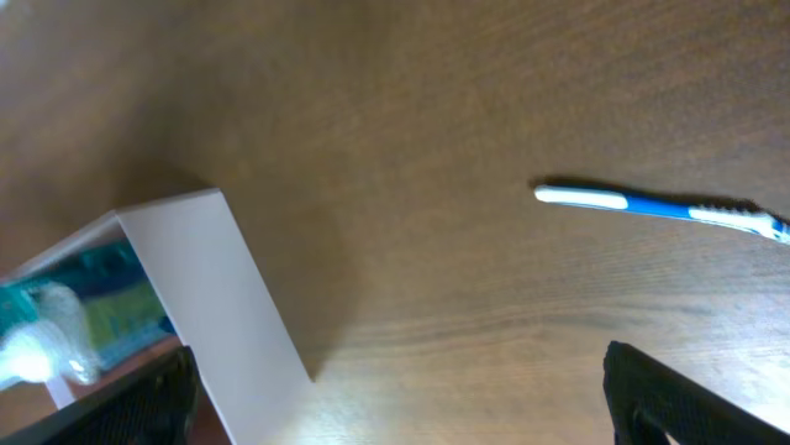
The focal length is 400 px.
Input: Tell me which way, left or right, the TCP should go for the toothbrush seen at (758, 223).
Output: right
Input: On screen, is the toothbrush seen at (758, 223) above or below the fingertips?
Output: above
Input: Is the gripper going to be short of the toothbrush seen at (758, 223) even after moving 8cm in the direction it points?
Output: yes
